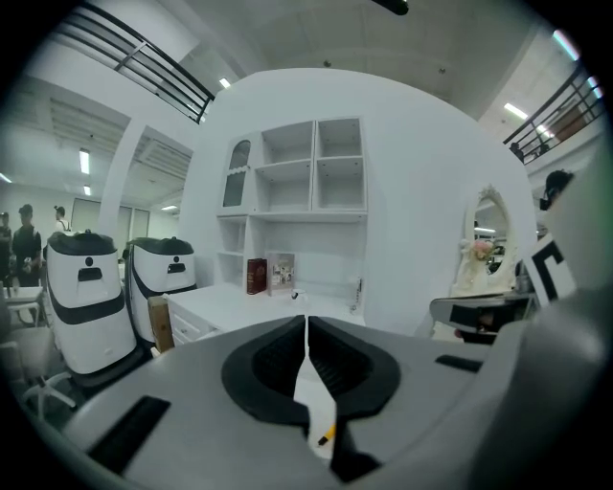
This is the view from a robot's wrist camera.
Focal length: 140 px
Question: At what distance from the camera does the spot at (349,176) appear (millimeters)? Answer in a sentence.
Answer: Along the camera's viewing axis, the spot at (349,176) is 928 mm out.

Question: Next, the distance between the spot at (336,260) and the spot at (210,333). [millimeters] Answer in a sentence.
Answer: The Euclidean distance from the spot at (336,260) to the spot at (210,333) measures 817 mm.

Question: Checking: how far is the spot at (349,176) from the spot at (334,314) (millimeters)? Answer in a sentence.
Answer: The distance separating the spot at (349,176) and the spot at (334,314) is roughly 878 mm.

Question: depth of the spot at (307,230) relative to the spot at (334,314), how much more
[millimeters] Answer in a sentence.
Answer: Along the optical axis, the spot at (307,230) is offset behind the spot at (334,314) by 342 mm.

